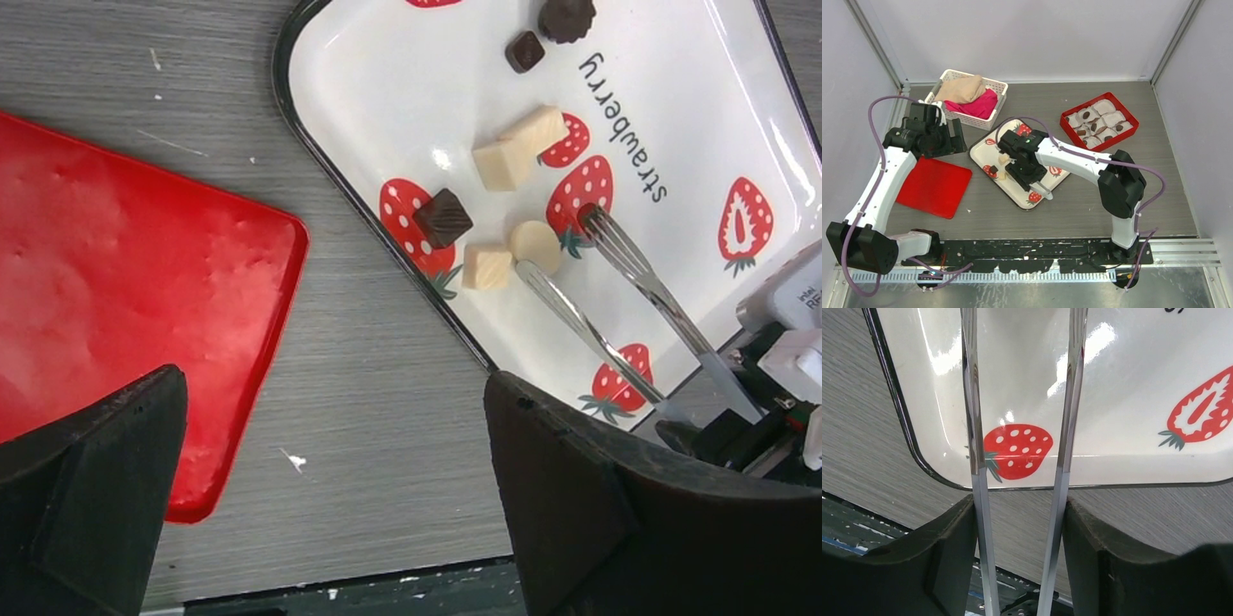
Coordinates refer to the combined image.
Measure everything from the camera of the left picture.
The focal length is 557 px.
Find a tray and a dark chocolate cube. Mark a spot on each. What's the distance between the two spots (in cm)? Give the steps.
Tray: at (376, 102), depth ≈ 30.3 cm
Dark chocolate cube: at (444, 215), depth ≈ 31.6 cm
Difference in the image plane ≈ 7.1 cm
Depth difference = 31.6 − 30.3 = 1.3 cm
Straight-line distance = √(difference in the image plane² + depth difference²) = √(7.1² + 1.3²) = 7.2 cm
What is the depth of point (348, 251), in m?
0.327
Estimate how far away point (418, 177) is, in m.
0.321
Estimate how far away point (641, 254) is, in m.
0.372
